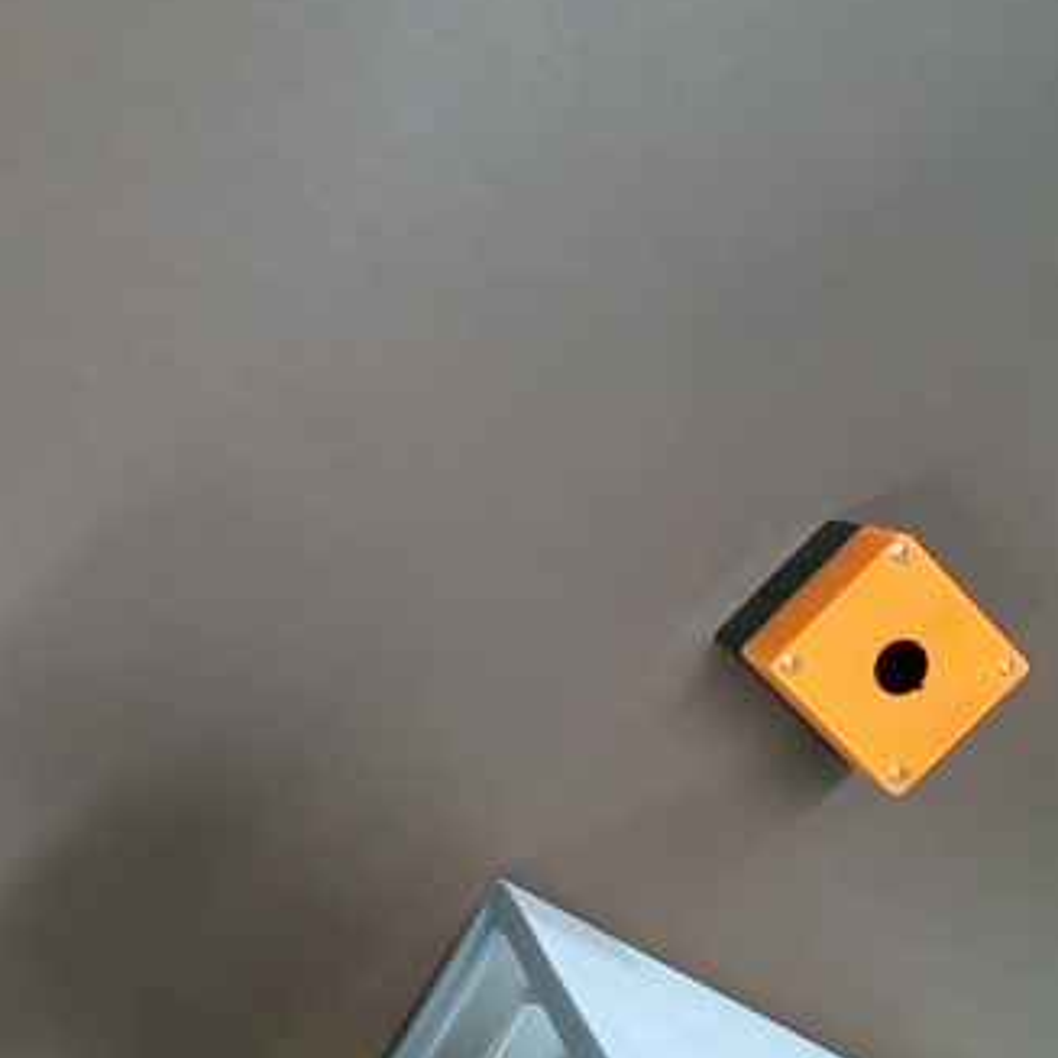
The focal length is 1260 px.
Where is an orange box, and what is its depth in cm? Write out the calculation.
Location: (862, 632)
Edges: (791, 561), (962, 732)
Size in the image = sqrt((962 - 791)**2 + (732 - 561)**2) = 242 px
Physical size ~ 9.4 cm
Distance from the camera = focal length * physical size / size in the image = 1260 * 9.4 / 242 = 48.9 cm
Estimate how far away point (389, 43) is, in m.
0.47
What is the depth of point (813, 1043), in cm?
57.2
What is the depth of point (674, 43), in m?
0.48
